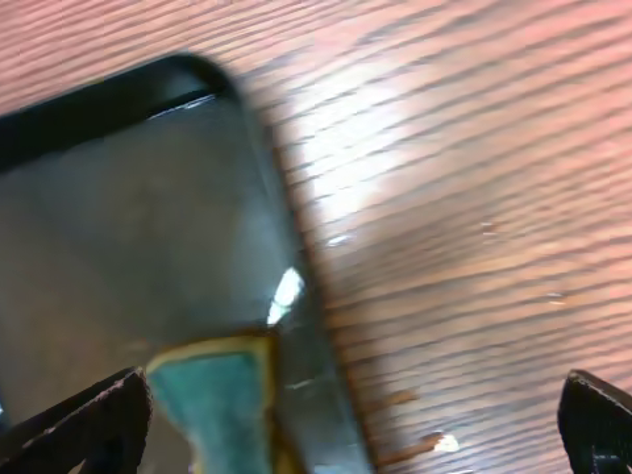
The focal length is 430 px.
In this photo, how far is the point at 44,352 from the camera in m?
0.223

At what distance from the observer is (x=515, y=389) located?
19.7 centimetres

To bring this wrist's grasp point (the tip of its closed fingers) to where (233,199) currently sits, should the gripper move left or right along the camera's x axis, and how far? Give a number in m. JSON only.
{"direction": "left", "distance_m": 0.046}

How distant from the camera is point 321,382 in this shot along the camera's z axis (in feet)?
0.678

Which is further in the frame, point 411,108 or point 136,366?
point 136,366

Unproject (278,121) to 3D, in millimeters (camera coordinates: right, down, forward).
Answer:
(-17, -53, 200)

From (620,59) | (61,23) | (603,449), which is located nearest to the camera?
(603,449)

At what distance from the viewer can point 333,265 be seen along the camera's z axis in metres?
0.203

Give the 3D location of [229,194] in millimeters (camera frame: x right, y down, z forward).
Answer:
(-40, -20, 203)

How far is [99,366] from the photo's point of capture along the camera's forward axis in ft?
0.723

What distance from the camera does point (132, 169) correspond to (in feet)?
0.684

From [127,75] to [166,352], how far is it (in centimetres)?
12.7

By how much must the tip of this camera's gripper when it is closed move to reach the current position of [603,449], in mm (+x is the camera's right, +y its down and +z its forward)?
(46, 6, -19)

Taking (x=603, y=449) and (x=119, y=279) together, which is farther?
(x=119, y=279)

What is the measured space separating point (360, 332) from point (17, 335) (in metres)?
0.170

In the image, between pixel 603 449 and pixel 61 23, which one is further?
pixel 61 23

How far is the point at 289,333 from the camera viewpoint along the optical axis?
206mm

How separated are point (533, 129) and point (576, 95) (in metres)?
0.024

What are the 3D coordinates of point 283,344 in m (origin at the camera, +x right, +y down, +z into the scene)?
(-0.015, 0.051, 0.207)

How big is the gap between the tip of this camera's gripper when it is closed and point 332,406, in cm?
12.2

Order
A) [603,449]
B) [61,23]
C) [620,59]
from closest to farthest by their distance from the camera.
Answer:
[603,449] → [620,59] → [61,23]

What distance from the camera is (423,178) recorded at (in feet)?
0.635

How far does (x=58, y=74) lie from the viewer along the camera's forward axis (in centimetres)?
21.1

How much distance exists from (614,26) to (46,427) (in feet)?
0.781

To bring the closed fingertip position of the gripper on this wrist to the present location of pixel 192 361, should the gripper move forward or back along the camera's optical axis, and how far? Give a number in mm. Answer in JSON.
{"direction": "forward", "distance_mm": 92}

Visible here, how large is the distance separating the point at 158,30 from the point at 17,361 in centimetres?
17.6

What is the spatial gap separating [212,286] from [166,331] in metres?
0.033
